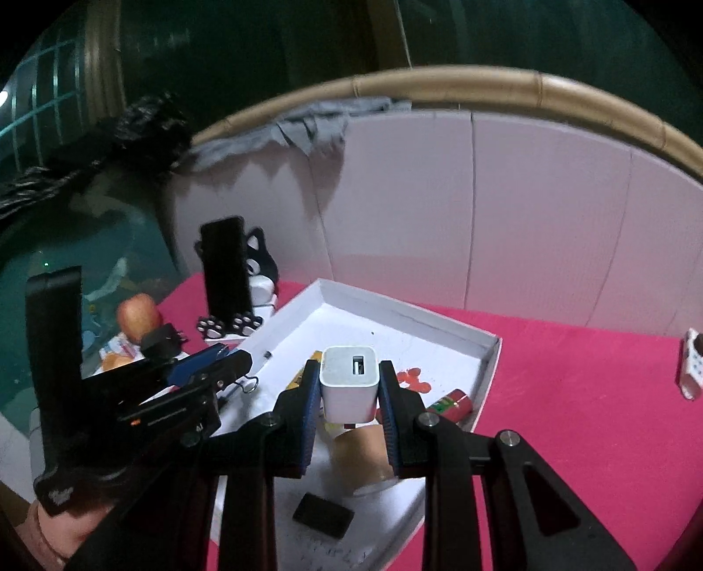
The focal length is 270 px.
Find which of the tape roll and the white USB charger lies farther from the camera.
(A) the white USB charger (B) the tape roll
(B) the tape roll
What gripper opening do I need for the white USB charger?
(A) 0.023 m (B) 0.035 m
(A) 0.023 m
